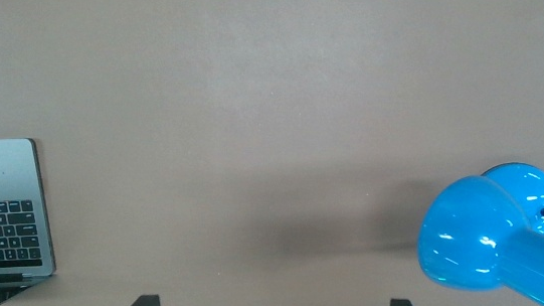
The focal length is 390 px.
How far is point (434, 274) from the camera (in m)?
0.36
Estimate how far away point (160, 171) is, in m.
0.57
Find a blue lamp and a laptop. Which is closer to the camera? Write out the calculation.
Blue lamp: at (484, 239), depth ≈ 33.3 cm
Laptop: at (16, 253), depth ≈ 58.5 cm
Comparison: 33.3 < 58.5
Closer: blue lamp
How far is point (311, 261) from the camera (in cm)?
59.2
